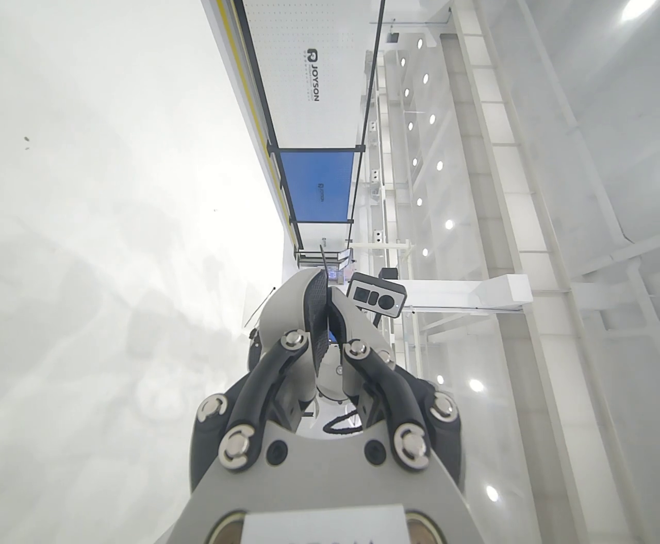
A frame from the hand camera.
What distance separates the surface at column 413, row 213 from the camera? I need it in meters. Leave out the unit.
5.16
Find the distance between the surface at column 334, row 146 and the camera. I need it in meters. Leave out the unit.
2.26
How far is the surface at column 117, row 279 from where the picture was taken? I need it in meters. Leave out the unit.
0.18
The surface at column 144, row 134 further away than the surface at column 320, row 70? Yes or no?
No.
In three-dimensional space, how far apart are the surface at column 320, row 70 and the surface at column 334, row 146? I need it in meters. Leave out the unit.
0.60
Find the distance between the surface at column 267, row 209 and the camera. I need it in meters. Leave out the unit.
0.58
